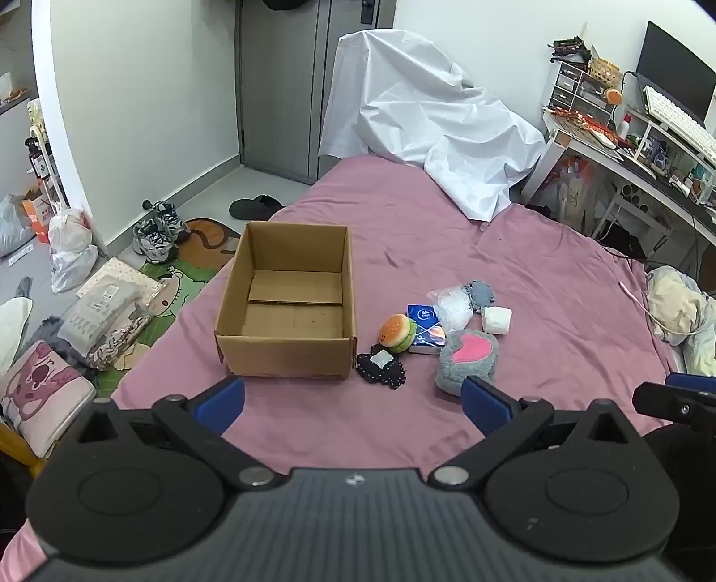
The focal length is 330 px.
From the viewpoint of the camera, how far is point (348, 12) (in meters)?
0.948

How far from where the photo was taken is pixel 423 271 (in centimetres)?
54.6

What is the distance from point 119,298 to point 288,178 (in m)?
1.049

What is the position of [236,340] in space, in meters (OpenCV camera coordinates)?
(-0.124, 0.043, 0.334)

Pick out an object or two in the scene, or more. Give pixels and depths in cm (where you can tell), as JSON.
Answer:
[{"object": "white sheet", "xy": [430, 130], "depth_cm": 85.3}, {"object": "burger plush", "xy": [397, 331], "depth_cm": 42.2}, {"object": "crumpled pillow", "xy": [680, 309]}, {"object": "pink heart", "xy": [468, 358], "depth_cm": 36.8}, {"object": "open cardboard box", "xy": [287, 309], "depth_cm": 48.0}, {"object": "black dotted pouch", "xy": [381, 367], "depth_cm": 41.7}]

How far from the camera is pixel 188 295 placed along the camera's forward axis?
104.6cm

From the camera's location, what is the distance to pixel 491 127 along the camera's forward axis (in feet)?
2.612

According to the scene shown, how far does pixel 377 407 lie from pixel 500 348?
207 mm

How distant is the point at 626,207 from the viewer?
2.695 ft

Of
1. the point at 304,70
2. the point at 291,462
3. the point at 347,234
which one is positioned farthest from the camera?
the point at 304,70

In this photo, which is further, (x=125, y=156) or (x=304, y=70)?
(x=304, y=70)

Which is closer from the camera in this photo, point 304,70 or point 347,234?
point 347,234

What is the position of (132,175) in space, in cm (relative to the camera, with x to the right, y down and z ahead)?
(-91.3, -50.8, 108.1)

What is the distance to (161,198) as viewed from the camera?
1293 millimetres

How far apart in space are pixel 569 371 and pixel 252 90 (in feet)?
5.602

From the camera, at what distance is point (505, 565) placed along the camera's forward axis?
0.035m

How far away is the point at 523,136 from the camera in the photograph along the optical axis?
0.756m

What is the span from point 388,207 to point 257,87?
120.9 centimetres
